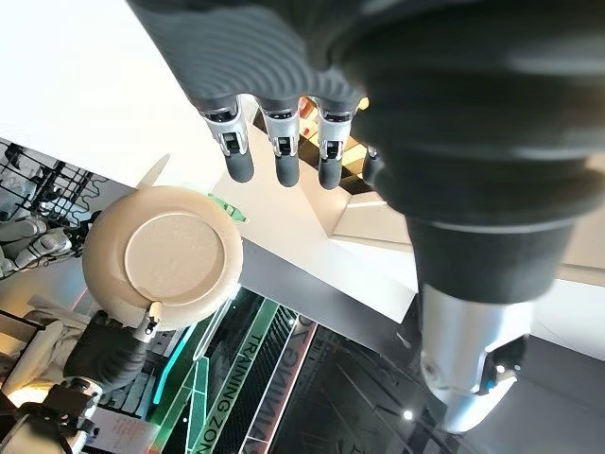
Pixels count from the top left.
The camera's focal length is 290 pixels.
Which has the lower depth value, the surface at 137,218 or the surface at 499,351?
the surface at 499,351

distance camera the surface at 459,252
68 millimeters

Which is the far one, the surface at 401,171 or the surface at 156,212?
the surface at 156,212

How much distance separates the camera from the surface at 223,236?
394 millimeters

